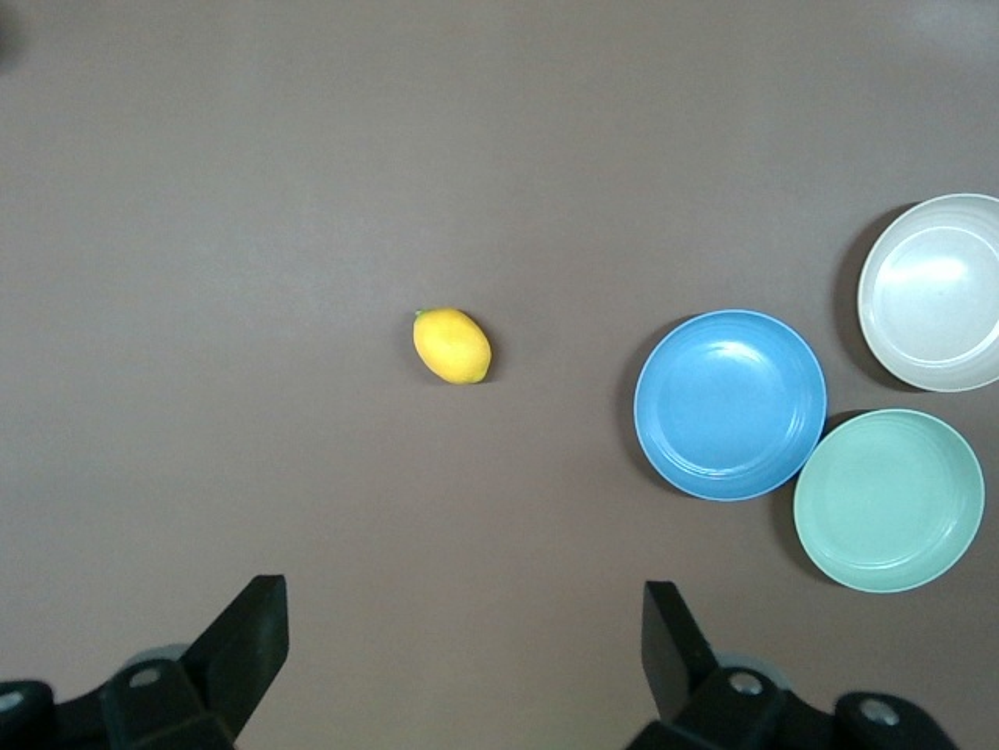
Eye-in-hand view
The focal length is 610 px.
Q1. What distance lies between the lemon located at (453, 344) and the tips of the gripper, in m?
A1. 0.429

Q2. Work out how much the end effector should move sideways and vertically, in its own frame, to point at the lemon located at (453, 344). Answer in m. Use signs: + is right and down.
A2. -0.039, -0.061

